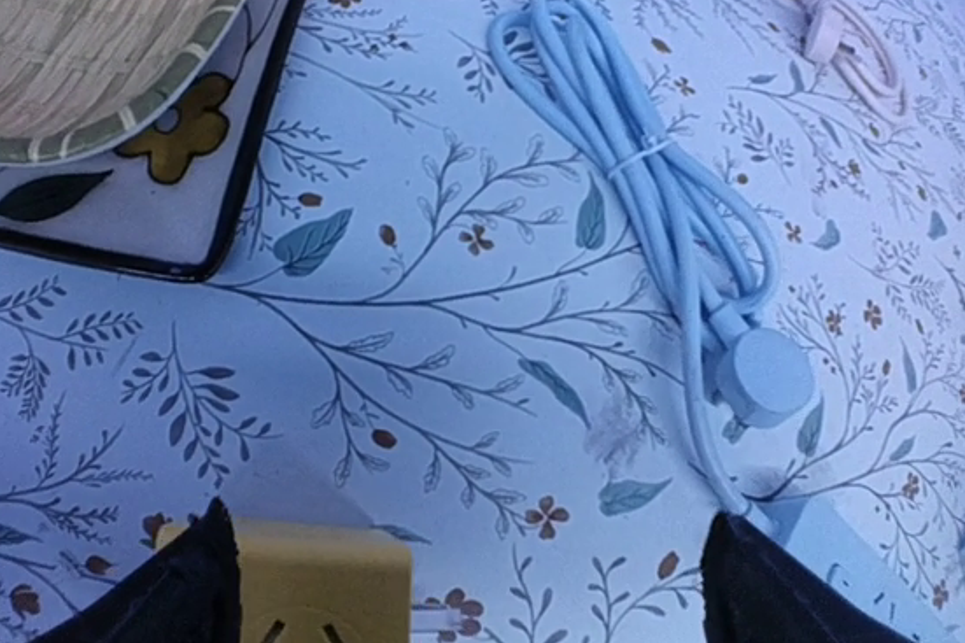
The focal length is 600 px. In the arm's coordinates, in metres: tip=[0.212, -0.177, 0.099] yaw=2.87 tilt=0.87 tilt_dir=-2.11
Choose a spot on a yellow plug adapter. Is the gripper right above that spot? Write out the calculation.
Yellow plug adapter: at (324, 589)
Where the gripper would land: (387, 521)
Error right in the picture: about -0.024 m
Error up in the picture: about -0.012 m
Picture right, in the arm's axes = (cos(yaw), sin(yaw)) = (cos(2.87), sin(2.87)) = (-0.963, 0.268)
Picture up, in the arm's axes = (-sin(yaw), cos(yaw)) = (-0.268, -0.963)
Move = error right * picture right + error up * picture up = -0.024 * (-0.963, 0.268) + (-0.012) * (-0.268, -0.963) = (0.026, 0.005) m
Target = tip + move = (0.212, -0.177) + (0.026, 0.005) = (0.238, -0.172) m
Distance to move = sqrt(0.026^2 + 0.005^2) = 0.026 m
Lined up (within 0.02 m)? 0.026 >= 0.02, so no
